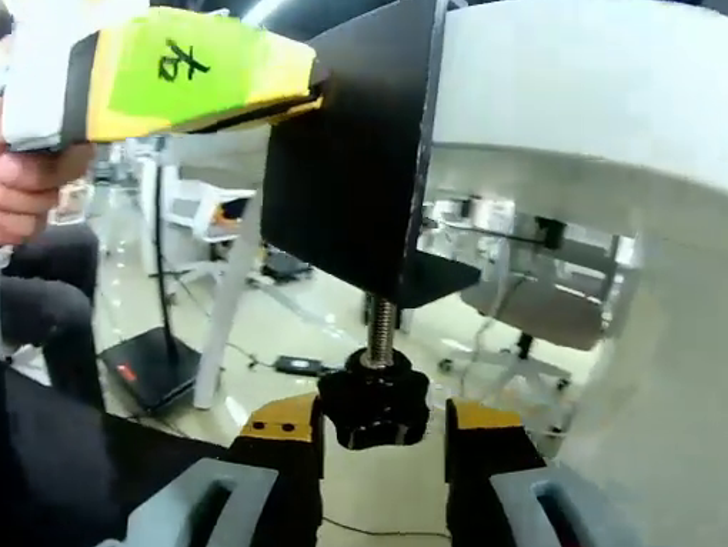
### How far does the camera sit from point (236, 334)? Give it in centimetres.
127.6 cm.

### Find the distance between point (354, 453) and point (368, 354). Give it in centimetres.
82.3 cm.

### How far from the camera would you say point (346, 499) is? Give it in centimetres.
59.7 cm.

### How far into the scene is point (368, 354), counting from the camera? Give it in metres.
0.092 m.

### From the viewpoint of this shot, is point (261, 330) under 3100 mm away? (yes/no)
Yes.

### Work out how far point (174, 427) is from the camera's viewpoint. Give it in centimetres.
68.7 cm.

